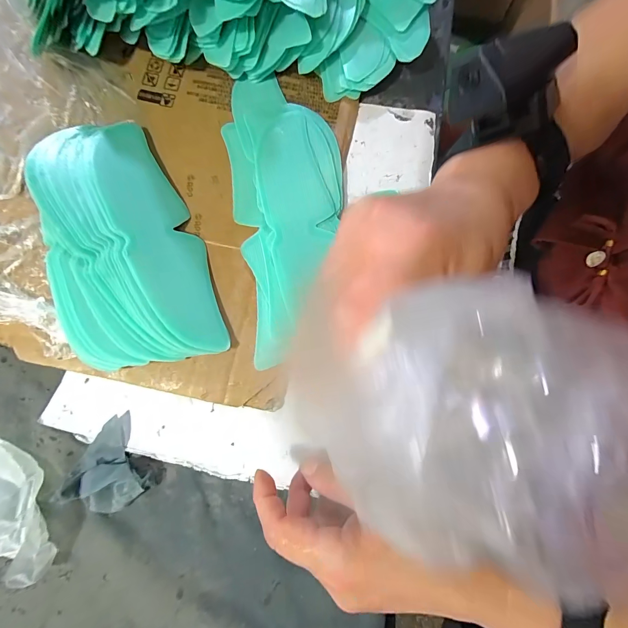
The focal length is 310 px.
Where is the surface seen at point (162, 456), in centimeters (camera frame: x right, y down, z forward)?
(-13.0, 12.3, 26.5)

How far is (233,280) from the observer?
0.940 feet

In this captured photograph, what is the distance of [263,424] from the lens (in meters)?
0.272

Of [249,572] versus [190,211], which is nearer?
[249,572]

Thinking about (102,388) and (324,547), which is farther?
(102,388)

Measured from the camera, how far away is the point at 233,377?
0.885ft

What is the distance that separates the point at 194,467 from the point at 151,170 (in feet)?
0.906

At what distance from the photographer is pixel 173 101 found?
1.046 feet

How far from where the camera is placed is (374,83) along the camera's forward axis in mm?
311

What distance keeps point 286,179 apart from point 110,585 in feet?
1.219

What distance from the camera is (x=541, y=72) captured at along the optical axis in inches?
6.10

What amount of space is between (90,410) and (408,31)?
0.468 metres

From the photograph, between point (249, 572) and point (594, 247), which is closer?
point (594, 247)

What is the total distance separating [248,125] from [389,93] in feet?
0.510

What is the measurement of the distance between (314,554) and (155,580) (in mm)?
162

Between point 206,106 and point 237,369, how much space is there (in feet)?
0.888

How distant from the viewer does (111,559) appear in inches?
9.81

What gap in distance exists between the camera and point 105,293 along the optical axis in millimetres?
255

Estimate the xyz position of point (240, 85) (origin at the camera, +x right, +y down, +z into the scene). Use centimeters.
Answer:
(-7.6, -23.7, 32.0)

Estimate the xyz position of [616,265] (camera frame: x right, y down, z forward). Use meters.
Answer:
(0.194, -0.031, 0.198)

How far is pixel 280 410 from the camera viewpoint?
27.3 cm

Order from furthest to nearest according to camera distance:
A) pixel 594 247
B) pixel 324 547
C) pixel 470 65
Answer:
pixel 594 247
pixel 324 547
pixel 470 65

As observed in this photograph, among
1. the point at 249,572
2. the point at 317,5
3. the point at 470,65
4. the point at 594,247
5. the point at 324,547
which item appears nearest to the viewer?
the point at 470,65
